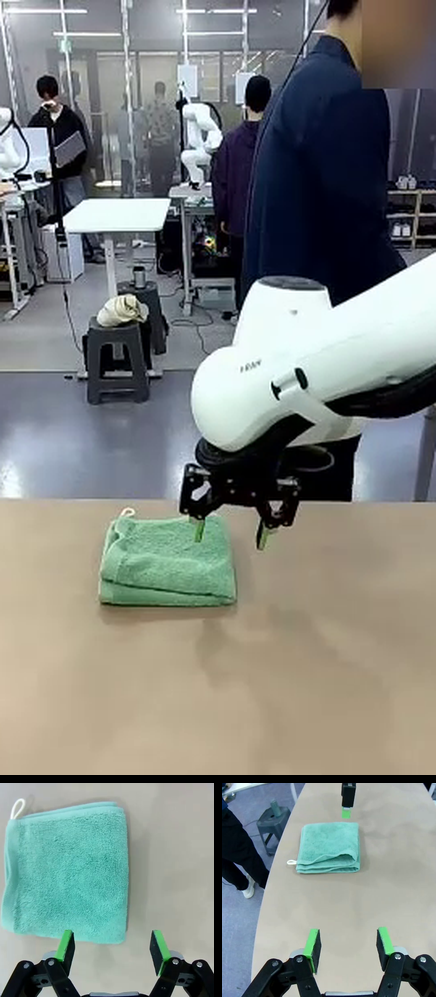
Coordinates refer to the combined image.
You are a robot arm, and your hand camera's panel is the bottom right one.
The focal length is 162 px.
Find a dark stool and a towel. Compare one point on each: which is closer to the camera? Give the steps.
Dark stool: pixel (273, 820), depth ~ 115.9 cm
Towel: pixel (329, 846), depth ~ 44.4 cm
Depths: 44.4 < 115.9
Closer: towel
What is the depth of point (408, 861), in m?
0.45
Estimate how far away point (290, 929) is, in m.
0.36
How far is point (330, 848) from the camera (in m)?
0.44
